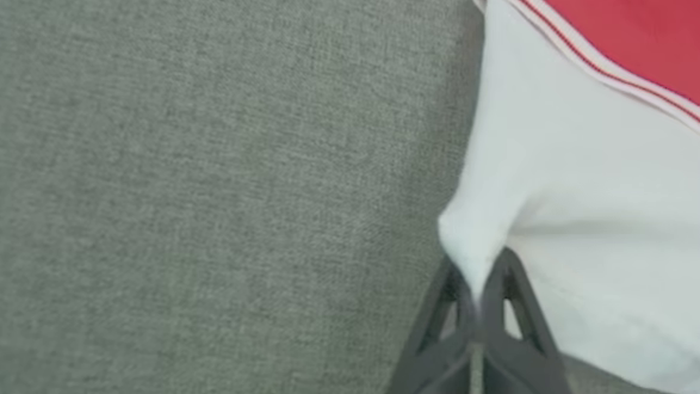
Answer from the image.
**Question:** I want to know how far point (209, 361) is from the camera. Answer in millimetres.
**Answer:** 124 millimetres

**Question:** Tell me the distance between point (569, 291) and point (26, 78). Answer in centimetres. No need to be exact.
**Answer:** 13 centimetres

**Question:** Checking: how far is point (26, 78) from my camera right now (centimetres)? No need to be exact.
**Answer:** 14 centimetres

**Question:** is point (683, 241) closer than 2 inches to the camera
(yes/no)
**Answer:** no

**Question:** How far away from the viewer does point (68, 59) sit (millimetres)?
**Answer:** 145 millimetres

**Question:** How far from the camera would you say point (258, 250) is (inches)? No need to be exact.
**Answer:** 5 inches

